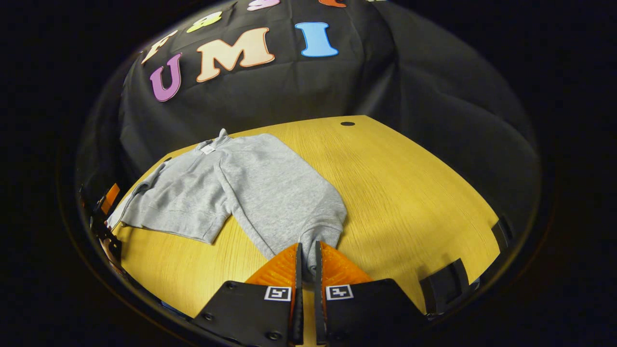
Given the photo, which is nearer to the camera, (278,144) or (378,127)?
(278,144)

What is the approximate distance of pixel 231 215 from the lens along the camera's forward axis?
8.61 inches

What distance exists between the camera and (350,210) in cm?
20.6

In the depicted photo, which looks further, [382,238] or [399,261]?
[382,238]

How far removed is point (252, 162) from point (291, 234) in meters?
0.227

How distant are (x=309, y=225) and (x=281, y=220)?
0.052m

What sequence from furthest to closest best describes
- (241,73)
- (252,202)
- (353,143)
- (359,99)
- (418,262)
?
(359,99)
(241,73)
(353,143)
(252,202)
(418,262)

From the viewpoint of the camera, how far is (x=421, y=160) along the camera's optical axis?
0.289 meters

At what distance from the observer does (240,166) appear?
32.5 cm

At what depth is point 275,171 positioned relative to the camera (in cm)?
30.0

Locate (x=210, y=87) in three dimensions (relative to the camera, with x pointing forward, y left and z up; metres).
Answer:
(0.478, 0.451, 0.468)

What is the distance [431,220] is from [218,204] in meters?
0.343

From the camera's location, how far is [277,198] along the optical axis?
23.9cm

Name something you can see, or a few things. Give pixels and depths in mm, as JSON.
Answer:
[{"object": "wooden table", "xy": [409, 182], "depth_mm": 234}]

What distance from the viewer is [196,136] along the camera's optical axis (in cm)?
62.7

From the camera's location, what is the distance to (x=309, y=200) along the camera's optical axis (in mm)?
223

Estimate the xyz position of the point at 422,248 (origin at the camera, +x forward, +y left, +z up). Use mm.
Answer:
(131, -140, -99)

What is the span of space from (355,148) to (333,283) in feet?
1.143
